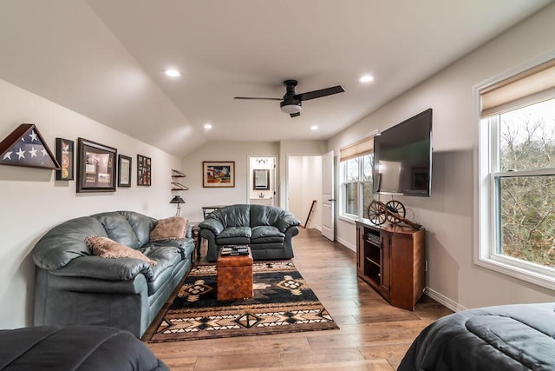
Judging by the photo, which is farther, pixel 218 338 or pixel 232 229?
pixel 232 229

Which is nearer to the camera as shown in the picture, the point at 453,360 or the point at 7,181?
the point at 453,360

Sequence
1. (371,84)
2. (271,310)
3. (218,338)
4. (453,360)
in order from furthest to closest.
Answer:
1. (371,84)
2. (271,310)
3. (218,338)
4. (453,360)

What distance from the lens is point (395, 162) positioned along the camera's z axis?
10.2ft

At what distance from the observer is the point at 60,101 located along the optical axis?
7.90ft

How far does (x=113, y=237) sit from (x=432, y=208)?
361 cm

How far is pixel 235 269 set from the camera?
9.46 ft

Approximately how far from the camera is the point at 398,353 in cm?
194

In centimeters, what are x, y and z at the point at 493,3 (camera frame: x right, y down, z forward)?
(148, -124, 175)

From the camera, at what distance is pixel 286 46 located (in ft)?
7.47

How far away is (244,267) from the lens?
2896 mm

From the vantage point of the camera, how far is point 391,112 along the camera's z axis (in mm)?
3695

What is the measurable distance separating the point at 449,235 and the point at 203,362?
8.33 ft

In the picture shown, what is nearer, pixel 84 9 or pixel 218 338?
pixel 84 9

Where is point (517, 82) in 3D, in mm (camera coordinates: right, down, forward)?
(1888, -806, 2020)

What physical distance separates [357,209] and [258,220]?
78.2 inches

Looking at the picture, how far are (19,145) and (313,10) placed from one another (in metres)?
2.38

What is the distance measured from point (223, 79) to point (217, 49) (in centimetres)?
62

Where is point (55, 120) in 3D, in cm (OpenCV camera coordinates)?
(-208, -61, 241)

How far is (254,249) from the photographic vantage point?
173 inches

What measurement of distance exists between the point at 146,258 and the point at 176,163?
4.25 m

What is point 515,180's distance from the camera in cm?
211

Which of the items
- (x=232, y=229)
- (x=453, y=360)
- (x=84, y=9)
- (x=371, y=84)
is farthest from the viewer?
(x=232, y=229)
